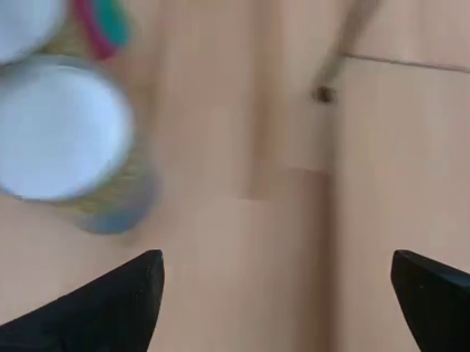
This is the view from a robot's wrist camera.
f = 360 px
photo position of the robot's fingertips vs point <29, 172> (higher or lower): lower
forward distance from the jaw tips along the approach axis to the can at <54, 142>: 0.058 meters
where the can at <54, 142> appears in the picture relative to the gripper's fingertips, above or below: above
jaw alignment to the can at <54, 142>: left 0.096 meters, then up 0.025 meters
